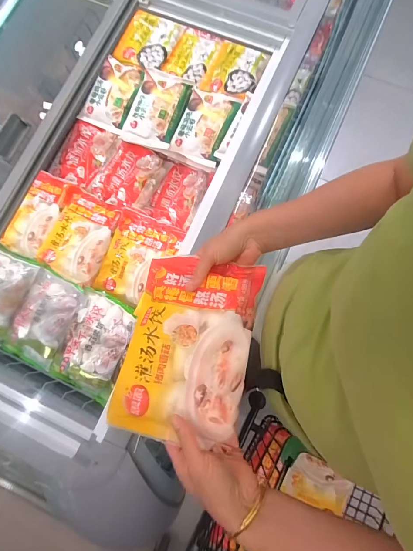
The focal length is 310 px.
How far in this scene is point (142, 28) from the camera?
991mm

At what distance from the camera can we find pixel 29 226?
0.82 meters

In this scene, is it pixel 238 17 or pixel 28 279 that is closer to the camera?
pixel 238 17

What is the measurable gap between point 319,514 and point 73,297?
686mm

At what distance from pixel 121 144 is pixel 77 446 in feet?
2.73

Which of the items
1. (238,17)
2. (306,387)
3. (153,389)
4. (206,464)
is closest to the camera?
(306,387)

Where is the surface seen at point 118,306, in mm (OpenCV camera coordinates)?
(-217, 76, 762)

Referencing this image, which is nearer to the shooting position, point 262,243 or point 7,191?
point 262,243

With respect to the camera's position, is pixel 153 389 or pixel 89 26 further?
pixel 89 26

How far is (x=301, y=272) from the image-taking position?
418mm

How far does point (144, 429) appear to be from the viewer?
393mm

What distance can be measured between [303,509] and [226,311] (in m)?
0.22

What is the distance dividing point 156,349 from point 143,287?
399 mm

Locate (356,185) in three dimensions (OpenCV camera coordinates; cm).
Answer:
(18.7, -11.2, 37.7)

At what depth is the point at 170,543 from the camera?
1.10 metres

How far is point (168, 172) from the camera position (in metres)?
0.94

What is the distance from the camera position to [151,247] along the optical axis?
79.5 centimetres

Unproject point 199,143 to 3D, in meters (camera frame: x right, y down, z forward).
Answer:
(-0.021, -0.382, 0.868)

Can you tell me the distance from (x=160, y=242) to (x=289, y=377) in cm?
55.2

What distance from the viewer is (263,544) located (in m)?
0.29

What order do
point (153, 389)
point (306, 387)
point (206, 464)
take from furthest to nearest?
point (153, 389)
point (206, 464)
point (306, 387)

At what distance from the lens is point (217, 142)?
2.850 ft

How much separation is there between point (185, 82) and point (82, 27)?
0.32 m
